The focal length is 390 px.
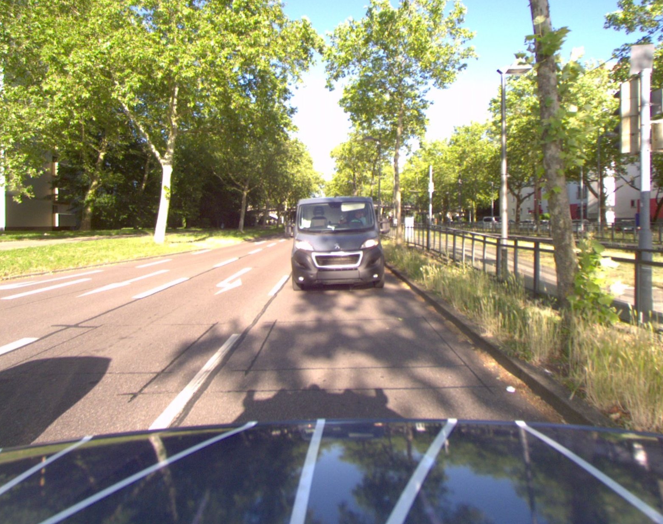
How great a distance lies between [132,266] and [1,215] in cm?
2833

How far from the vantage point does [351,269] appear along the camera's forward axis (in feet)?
27.0

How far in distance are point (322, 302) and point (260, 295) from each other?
183 cm

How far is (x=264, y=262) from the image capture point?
1664cm

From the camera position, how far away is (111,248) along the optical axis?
1865 centimetres

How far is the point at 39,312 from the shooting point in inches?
310

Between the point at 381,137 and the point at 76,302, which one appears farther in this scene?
the point at 381,137

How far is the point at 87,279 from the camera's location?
12.4 m

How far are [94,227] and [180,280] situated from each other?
28668 mm

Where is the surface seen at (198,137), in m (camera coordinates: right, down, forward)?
(-9.34, -8.64, 25.86)

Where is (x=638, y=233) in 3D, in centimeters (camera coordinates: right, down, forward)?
(441, -43, 574)

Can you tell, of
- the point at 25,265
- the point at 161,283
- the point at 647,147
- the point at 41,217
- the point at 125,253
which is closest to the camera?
the point at 647,147

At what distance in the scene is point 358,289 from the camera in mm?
8399

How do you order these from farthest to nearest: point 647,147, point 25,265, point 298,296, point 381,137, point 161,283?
point 381,137, point 25,265, point 161,283, point 298,296, point 647,147

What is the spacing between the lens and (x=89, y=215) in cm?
3089

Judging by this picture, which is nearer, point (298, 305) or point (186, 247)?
point (298, 305)

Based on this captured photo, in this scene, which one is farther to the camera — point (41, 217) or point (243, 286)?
point (41, 217)

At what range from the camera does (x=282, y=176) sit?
170ft

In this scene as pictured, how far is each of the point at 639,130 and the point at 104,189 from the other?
1598 inches

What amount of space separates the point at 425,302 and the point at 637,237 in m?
3.31

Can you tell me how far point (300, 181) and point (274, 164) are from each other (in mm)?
14760

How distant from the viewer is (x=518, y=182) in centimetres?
4915

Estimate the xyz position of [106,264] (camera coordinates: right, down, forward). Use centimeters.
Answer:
(-912, 6, 1539)
